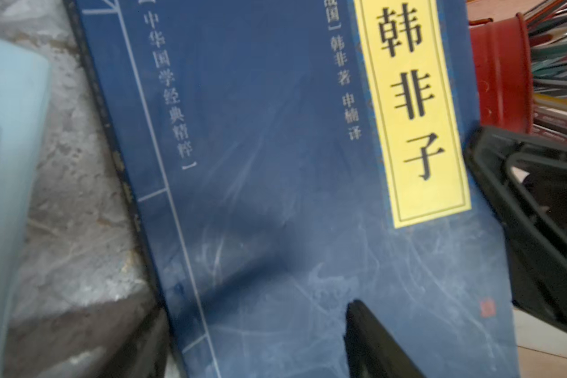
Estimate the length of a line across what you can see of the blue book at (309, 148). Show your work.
Actual size ≈ 12.8 cm
Edge pixels: (120, 176), (478, 124)
Apparent size = √((478 − 120)² + (176 − 124)²) = 362 px
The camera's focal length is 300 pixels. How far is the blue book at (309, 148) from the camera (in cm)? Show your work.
Distance = focal length × actual size / apparent size = 300 × 12.8 / 362 = 10.6 cm
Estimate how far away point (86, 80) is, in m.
0.085
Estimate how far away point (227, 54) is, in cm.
9.7
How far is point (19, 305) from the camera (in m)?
0.070
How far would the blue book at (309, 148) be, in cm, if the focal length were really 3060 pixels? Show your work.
Distance = focal length × actual size / apparent size = 3060 × 12.8 / 362 = 108.2 cm
